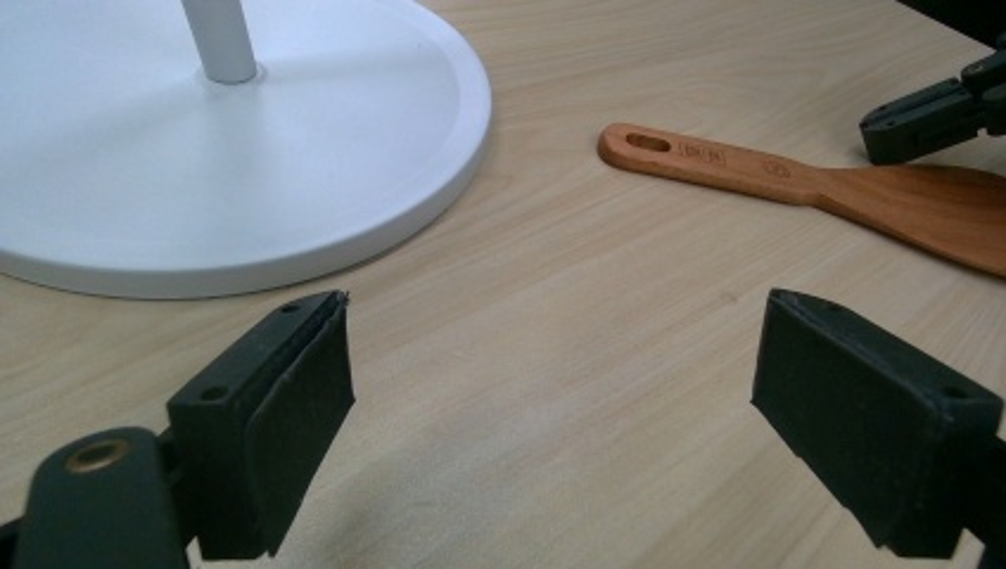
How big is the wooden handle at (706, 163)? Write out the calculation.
Physical span: about 9.9 cm
Edges: (599, 141), (817, 186)
Apparent span = sqrt((817 - 599)^2 + (186 - 141)^2) = 223 px
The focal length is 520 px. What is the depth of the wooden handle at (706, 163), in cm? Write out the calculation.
Depth = focal length * physical span / apparent span = 520 * 9.9 / 223 = 23.1 cm
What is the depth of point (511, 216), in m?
0.193
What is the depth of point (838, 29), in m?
0.366
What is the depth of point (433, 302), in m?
0.164
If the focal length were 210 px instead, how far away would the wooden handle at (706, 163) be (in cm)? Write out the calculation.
Depth = focal length * physical span / apparent span = 210 * 9.9 / 223 = 9.3 cm
